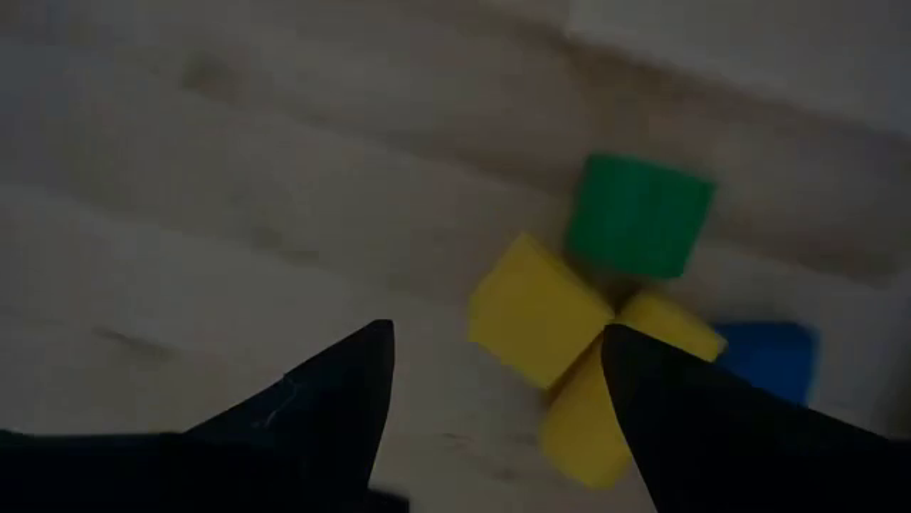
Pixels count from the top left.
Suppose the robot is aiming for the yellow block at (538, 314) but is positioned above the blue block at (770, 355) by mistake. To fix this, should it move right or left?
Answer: left
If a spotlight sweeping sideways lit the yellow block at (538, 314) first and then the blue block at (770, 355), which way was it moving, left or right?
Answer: right
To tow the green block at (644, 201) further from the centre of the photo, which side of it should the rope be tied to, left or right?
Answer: right
